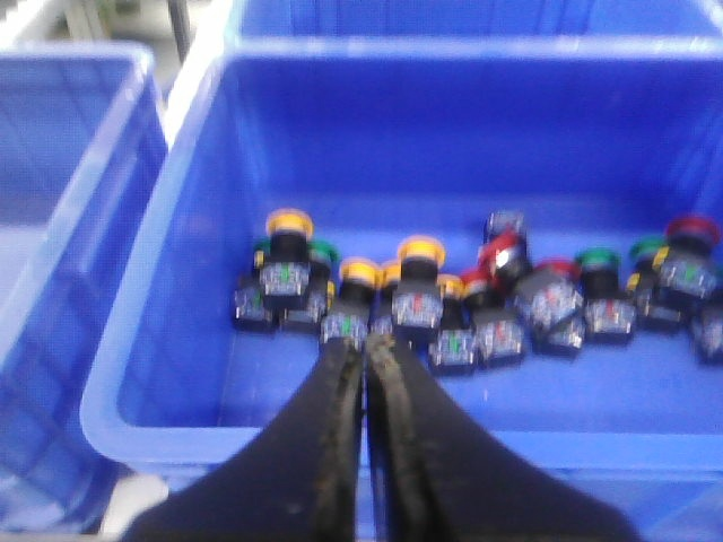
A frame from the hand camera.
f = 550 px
Which one is more distant from the lens: the spot at pixel x=55, y=173 or the spot at pixel x=604, y=350?
spot at pixel x=55, y=173

Not the pixel distance, the real one: how far is the spot at pixel x=558, y=288 from the spot at pixel x=163, y=288, in inches?
10.8

Would you say the spot at pixel x=558, y=288 sits under 7.5 in away from the camera?
no

Report the depth value at the spot at pixel x=278, y=457. In inches, please.
2.9

what is distance of the spot at pixel x=163, y=288 to the camera
In inches, please.
11.9

does the spot at pixel x=659, y=131 exceed 8 in in distance from the camera
yes

